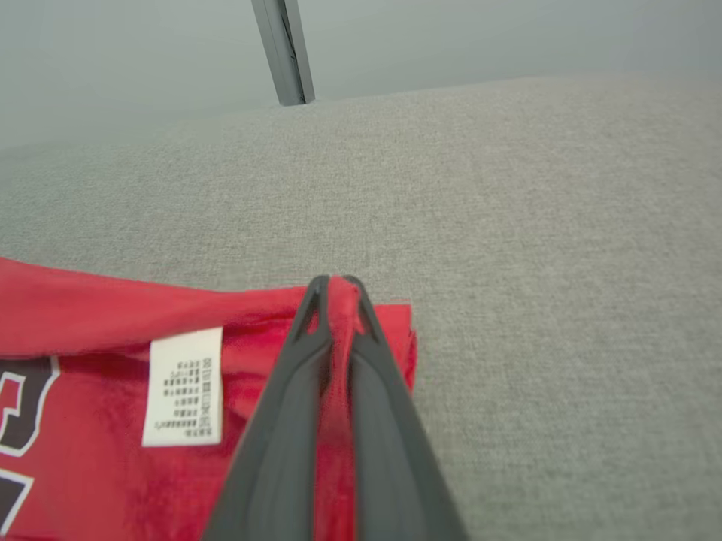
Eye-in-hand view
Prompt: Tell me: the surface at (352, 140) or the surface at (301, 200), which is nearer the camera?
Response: the surface at (301, 200)

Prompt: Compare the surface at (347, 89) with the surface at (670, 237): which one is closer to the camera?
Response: the surface at (670, 237)

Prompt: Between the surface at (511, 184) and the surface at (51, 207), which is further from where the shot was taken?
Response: the surface at (51, 207)

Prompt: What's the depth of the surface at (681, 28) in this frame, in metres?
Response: about 0.493 m

